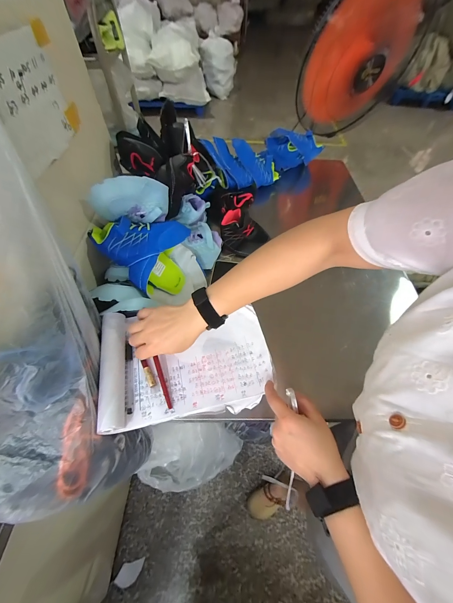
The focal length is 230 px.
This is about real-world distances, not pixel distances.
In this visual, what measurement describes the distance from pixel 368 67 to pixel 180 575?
1.925 m

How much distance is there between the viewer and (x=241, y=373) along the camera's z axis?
1.299 ft

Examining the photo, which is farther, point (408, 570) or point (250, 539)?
point (250, 539)

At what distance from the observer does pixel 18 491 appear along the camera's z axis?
0.878 ft

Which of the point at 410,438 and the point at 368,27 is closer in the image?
the point at 410,438

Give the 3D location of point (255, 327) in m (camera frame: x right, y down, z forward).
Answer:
(0.054, 0.049, 0.441)

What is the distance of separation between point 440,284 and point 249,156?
76.8 cm

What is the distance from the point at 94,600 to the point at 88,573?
4.17 inches

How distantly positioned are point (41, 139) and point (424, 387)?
584mm

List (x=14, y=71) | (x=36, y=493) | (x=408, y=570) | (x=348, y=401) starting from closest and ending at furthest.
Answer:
(x=408, y=570) < (x=36, y=493) < (x=14, y=71) < (x=348, y=401)

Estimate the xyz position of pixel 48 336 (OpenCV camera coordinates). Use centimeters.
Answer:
(-20.0, 3.9, 26.3)

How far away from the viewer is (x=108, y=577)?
30.40 inches

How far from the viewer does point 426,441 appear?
0.580 feet

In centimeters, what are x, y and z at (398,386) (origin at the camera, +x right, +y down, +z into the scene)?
(15.6, 7.7, 21.2)

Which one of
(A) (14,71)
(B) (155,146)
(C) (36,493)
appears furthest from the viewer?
(B) (155,146)

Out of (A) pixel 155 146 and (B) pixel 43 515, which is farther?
(A) pixel 155 146

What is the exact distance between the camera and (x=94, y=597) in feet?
2.292

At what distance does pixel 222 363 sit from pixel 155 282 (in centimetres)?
23.8

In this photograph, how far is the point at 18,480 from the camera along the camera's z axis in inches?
10.60

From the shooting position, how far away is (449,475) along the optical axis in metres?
0.160

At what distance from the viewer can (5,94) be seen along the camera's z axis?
1.003ft

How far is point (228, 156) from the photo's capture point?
0.783m

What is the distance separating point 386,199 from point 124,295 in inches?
16.85
